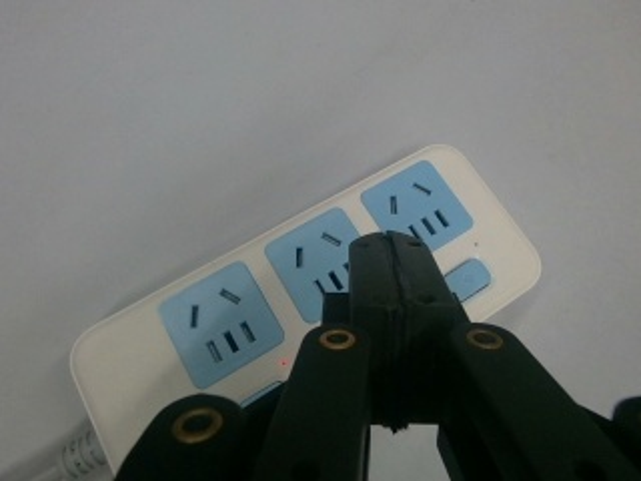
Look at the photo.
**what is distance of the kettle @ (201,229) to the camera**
not in frame

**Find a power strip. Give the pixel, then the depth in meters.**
(219,323), 0.153 meters

